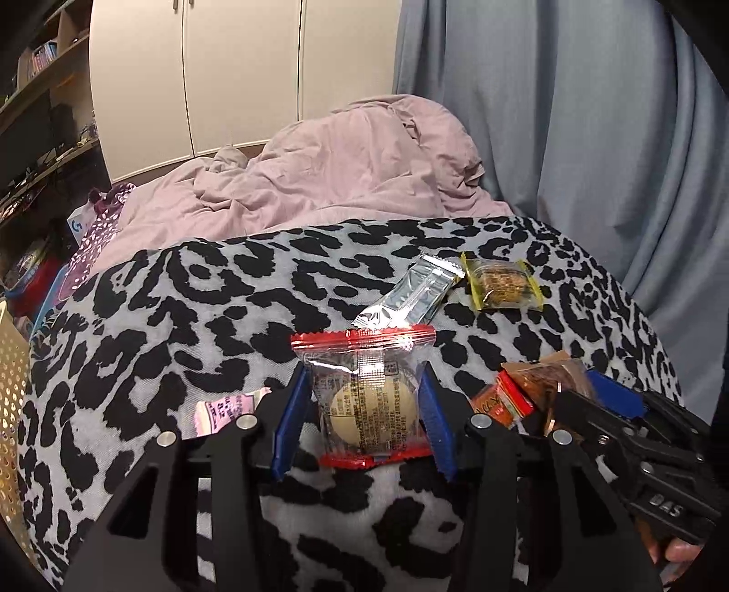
Estimate the depth separation of the surface at (x=534, y=172) relative to the surface at (x=460, y=256). (in centimetres) No need to be exact. Number only.
28
I want to know how far the surface at (x=317, y=366) is from the camera. (in centimetres) No need to be exact. Number only.
11
Give the depth of the surface at (x=489, y=411) relative to the camera. (in centimetres) No need to be exact. Number only.
14
Depth ordering question: the surface at (x=284, y=155) in front of the surface at (x=315, y=271) relative to the camera? (Y/N)
N
Find the distance between the surface at (x=559, y=317) and the surface at (x=284, y=155). (in centimetres) No need to be exact. Number only.
75
What's the distance from my viewpoint to the surface at (x=559, y=317) (centimetres)? No need to be exact. Number only.
21
